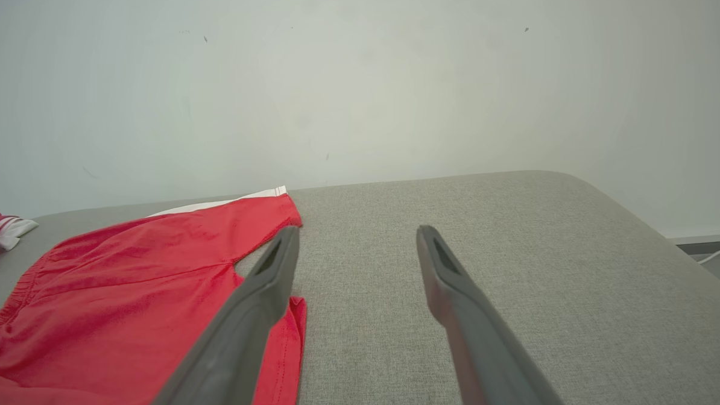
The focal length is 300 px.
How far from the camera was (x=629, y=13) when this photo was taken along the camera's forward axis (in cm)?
46.1

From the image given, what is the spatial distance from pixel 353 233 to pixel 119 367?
232 millimetres

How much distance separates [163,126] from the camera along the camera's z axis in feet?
1.943

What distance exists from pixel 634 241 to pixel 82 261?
1.943 feet

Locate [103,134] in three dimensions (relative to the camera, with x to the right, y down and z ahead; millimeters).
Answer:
(-535, -143, 607)

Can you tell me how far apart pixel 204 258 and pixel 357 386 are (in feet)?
0.695

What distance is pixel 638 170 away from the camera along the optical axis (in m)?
0.588

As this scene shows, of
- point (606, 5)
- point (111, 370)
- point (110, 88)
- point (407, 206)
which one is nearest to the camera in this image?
point (111, 370)

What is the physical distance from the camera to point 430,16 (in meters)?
0.481

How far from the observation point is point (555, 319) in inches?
8.96

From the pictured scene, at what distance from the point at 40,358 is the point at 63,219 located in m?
0.350

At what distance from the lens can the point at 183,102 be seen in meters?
0.568

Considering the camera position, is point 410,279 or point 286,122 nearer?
point 410,279

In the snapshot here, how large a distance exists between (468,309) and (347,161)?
55.2 cm

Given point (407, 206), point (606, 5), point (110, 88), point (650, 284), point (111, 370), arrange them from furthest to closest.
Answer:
point (110, 88) → point (606, 5) → point (407, 206) → point (650, 284) → point (111, 370)

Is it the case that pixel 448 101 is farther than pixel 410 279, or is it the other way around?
pixel 448 101

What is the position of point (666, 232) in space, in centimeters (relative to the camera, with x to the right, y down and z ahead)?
(72.5, 7.1, 65.7)

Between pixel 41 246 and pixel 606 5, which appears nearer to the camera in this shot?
pixel 41 246

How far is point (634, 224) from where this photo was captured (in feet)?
1.083

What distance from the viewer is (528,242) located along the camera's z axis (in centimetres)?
30.5

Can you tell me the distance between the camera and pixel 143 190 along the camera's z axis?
0.667 metres

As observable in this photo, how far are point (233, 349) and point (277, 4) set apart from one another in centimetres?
56.4

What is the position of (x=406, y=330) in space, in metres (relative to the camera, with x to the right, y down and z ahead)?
(0.036, 0.100, 0.230)
